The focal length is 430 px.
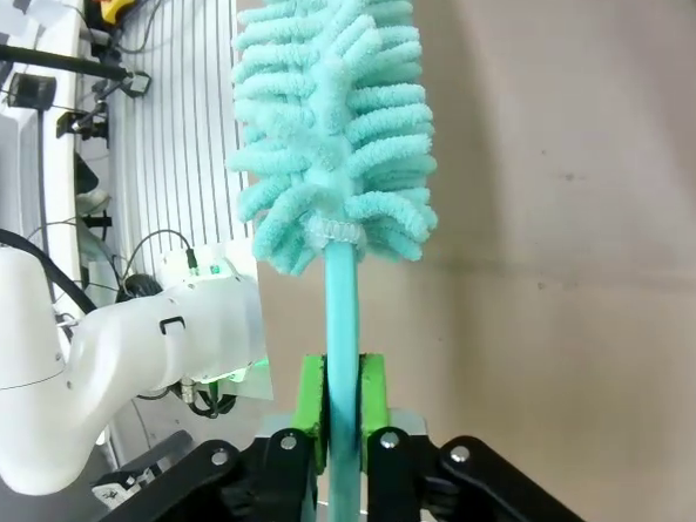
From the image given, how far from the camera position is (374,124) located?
5.49 inches

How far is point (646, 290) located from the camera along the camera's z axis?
25.1 cm

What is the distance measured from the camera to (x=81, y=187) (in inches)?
30.87

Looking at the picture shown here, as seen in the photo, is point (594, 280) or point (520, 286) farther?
point (520, 286)

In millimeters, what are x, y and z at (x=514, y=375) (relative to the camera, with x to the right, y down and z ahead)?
(130, 88, 303)

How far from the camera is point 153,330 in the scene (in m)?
0.43

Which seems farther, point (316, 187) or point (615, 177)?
point (615, 177)

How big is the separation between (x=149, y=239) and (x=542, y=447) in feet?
2.36

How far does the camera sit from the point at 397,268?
0.34 meters

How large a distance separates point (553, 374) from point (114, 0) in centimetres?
97.9

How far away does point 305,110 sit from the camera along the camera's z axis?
140 millimetres

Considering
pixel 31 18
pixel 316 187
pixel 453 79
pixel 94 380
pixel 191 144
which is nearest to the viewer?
pixel 316 187

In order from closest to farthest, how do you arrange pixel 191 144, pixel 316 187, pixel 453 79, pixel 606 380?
pixel 316 187 < pixel 606 380 < pixel 453 79 < pixel 191 144

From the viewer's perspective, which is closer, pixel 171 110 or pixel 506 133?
pixel 506 133

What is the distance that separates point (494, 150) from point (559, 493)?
28.4cm

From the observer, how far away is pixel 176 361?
0.46 m

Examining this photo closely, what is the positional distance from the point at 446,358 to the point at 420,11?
0.963 ft

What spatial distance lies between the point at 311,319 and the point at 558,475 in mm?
261

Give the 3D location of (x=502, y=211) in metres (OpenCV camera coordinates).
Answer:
(0.116, -0.037, 0.301)

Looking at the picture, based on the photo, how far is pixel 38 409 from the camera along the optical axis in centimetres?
30.0

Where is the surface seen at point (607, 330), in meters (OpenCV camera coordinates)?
(0.190, 0.050, 0.267)

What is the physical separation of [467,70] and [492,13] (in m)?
0.06

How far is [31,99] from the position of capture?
0.68 meters
